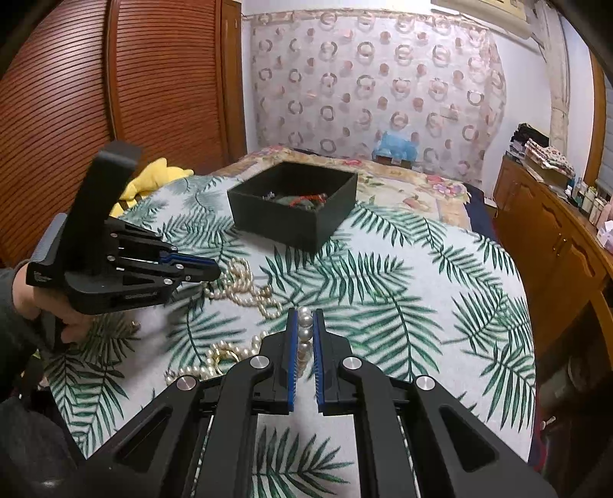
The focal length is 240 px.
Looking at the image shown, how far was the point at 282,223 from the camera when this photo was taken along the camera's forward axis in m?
0.26

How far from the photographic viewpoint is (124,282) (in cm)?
12.8

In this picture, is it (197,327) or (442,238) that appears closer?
(197,327)

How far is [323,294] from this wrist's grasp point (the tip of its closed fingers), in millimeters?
98

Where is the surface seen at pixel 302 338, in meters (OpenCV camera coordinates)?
(-0.002, 0.042, 0.120)

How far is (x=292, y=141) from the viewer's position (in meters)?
2.12

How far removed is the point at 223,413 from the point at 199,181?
1.658 feet

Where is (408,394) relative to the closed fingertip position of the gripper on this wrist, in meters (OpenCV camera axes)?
(0.035, 0.012, -0.061)

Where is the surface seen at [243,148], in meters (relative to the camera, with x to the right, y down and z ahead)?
(-0.662, -1.170, 2.250)

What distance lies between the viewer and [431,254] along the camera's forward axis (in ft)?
0.87

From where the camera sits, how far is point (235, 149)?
1418mm

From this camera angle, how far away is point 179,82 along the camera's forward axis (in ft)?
2.69

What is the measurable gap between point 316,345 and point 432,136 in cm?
212.9

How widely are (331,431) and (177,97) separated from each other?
4.434 feet

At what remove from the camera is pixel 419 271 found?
9.59 inches

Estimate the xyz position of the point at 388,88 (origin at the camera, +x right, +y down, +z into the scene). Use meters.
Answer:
(0.690, -1.419, 1.504)

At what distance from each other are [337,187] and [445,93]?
1.91m

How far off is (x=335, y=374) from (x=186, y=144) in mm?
1325

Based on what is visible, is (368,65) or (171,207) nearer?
(171,207)

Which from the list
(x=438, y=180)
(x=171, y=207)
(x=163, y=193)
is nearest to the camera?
(x=171, y=207)

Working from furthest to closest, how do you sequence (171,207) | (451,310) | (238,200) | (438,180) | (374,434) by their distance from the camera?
(438,180)
(171,207)
(238,200)
(451,310)
(374,434)

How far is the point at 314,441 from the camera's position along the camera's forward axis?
12.5 cm

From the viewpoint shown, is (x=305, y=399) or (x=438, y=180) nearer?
(x=305, y=399)

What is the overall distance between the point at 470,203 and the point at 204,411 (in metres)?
1.36

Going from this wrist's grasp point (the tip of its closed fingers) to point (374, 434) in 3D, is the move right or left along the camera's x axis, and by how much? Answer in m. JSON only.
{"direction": "right", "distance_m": 0.017}

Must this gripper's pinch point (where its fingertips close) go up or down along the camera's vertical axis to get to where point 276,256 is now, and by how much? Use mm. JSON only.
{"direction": "up", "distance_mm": 39}

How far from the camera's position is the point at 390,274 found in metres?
0.24
